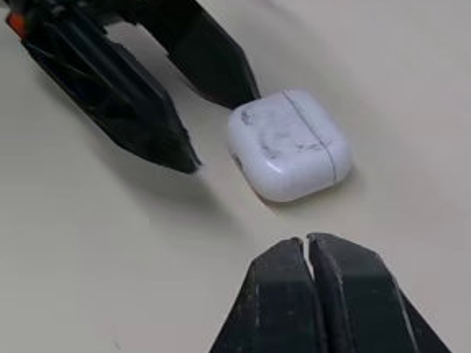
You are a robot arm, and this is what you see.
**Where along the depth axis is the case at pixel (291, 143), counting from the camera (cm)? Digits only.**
26.0

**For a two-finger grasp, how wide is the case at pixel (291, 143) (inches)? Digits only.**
1.7

